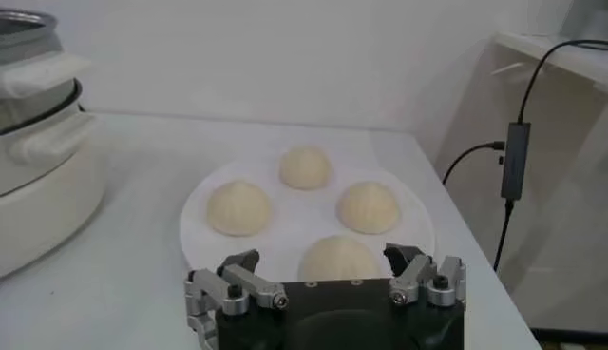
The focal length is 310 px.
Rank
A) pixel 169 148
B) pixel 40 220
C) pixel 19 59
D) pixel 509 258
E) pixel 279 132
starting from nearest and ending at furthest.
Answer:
pixel 19 59 < pixel 40 220 < pixel 169 148 < pixel 279 132 < pixel 509 258

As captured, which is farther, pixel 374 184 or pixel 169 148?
pixel 169 148

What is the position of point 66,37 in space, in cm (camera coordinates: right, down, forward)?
(-46.9, -27.9, 60.4)

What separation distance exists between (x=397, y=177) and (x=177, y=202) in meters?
0.355

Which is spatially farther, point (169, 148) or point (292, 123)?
point (292, 123)

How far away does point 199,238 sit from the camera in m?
0.371

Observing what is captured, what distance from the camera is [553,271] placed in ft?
2.727

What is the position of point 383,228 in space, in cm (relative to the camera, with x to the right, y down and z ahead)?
(9.9, 6.2, 40.5)

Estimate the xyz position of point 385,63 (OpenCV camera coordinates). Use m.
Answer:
(0.155, -0.232, 0.616)

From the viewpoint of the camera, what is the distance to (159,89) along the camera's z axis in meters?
0.656

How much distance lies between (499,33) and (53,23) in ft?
2.226

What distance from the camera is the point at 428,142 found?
0.712m

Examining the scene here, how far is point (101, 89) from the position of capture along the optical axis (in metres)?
0.657

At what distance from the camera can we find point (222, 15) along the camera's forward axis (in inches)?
22.56

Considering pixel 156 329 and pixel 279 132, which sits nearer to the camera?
pixel 156 329

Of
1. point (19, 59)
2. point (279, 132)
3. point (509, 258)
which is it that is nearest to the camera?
point (19, 59)

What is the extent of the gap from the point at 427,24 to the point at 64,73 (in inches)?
22.24

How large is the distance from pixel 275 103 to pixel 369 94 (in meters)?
0.197

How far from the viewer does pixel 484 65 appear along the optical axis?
0.611 meters

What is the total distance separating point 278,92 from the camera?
655 millimetres

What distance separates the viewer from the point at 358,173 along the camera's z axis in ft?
1.698

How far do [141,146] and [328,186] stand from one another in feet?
1.160

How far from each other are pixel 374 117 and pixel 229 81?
0.317 meters
